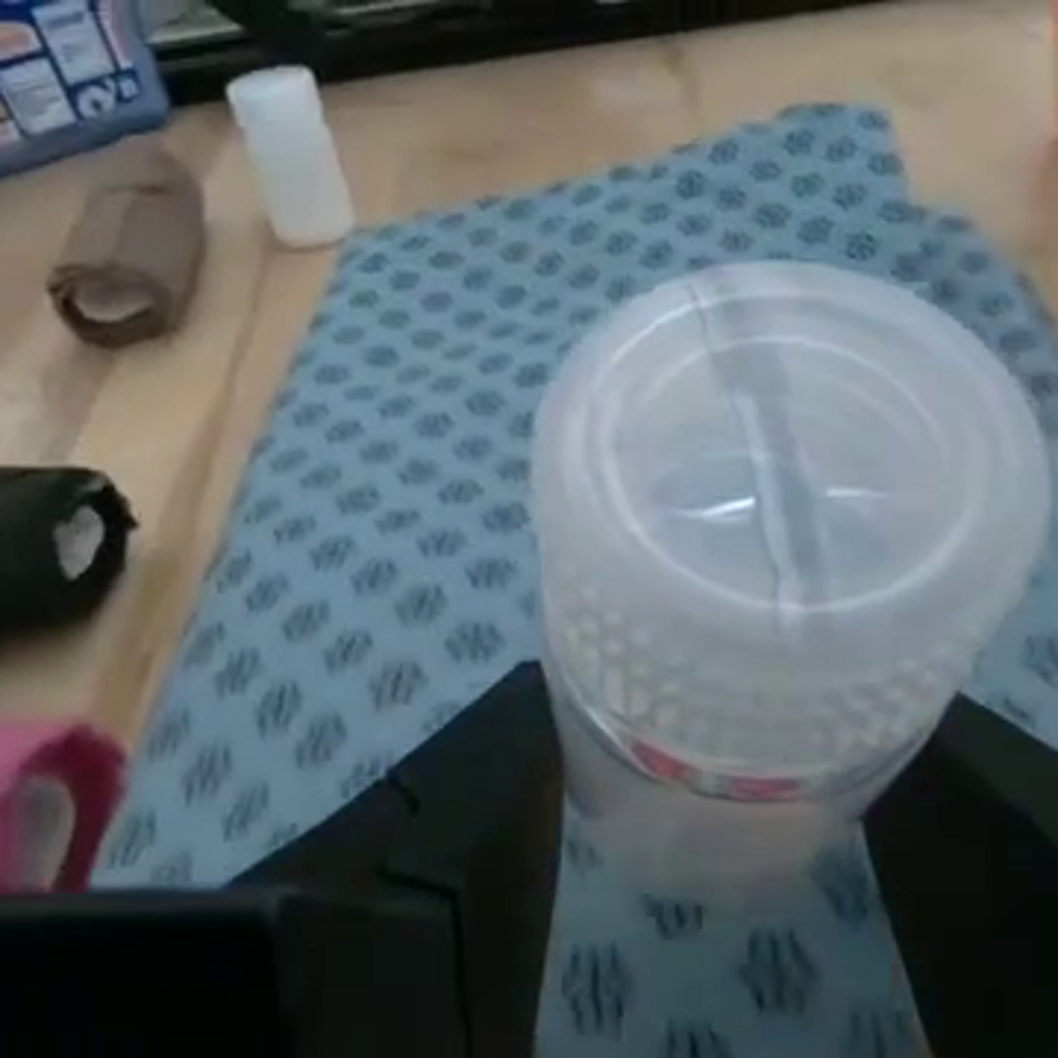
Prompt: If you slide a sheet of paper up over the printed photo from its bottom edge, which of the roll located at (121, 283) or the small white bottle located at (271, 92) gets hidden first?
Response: The roll

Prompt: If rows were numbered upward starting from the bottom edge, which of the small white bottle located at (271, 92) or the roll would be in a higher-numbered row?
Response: The small white bottle

